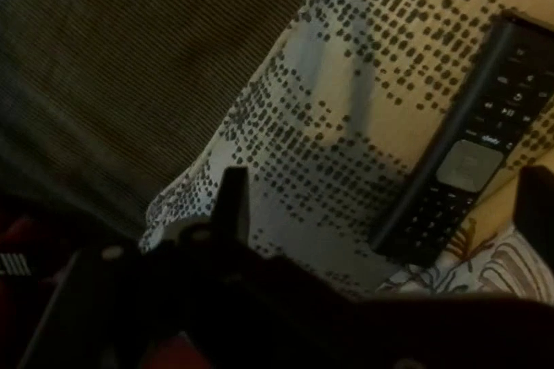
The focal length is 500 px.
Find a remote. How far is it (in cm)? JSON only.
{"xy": [528, 57], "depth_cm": 28.3}
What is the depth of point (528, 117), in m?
0.299
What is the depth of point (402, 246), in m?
0.355
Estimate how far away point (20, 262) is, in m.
0.641
